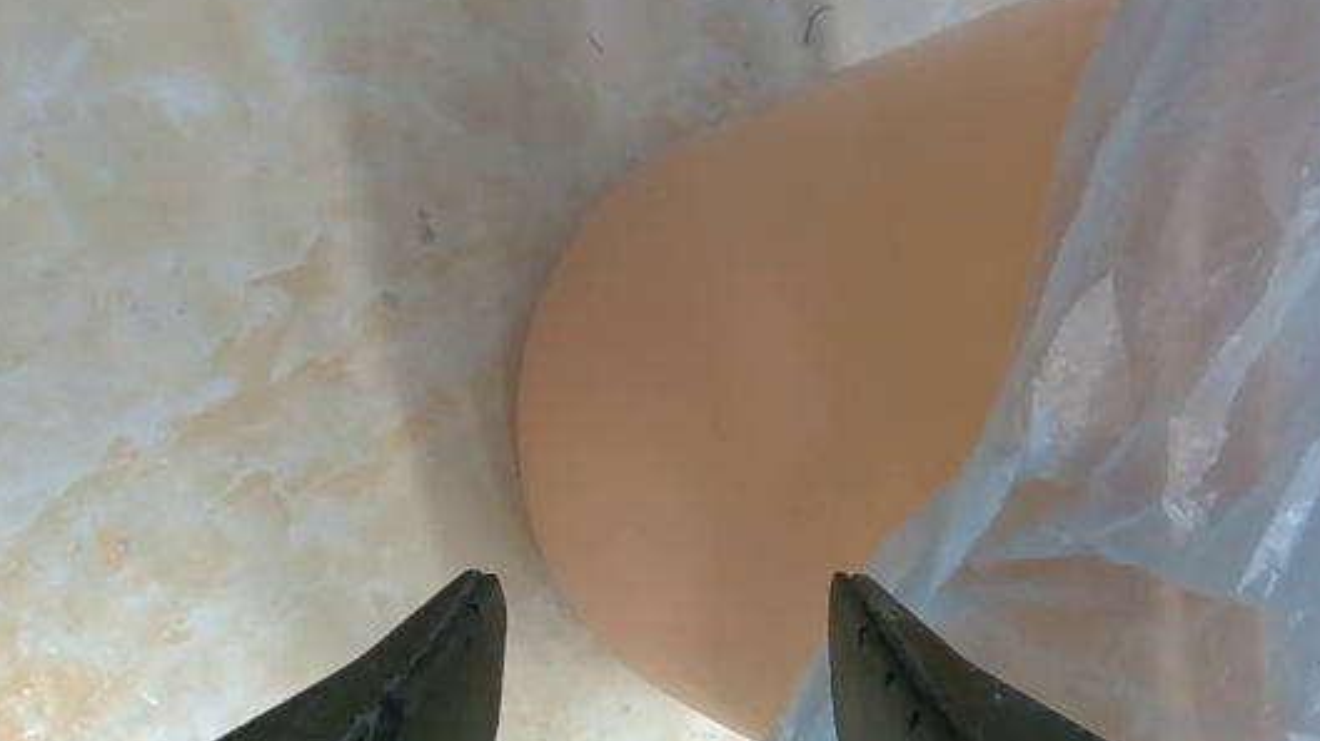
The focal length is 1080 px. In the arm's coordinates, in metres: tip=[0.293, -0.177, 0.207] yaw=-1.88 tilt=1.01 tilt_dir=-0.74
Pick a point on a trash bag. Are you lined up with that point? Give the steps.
Trash bag: pixel (1318, 517)
Going straight down, the gripper lands at: (289, 528)
Offset right in the image ≈ 0.042 m
Offset up in the image ≈ 0.012 m
Image right, in the arm's axes = (cos(yaw), sin(yaw)) = (cos(-1.88), sin(-1.88)) = (-0.304, -0.953)
Image up, in the arm's axes = (-sin(yaw), cos(yaw)) = (0.953, -0.304)
Move = offset right × image right + offset up × image up = 0.042 × (-0.304, -0.953) + 0.012 × (0.953, -0.304) = (-0.001, -0.044) m
New position = tip + move = (0.293, -0.177) + (-0.001, -0.044) = (0.292, -0.221) m
Length of the move = √((-0.001)² + (-0.044)²) = 0.044 m
Lined up (within 0.02 m)? 0.044 ≥ 0.02, so no
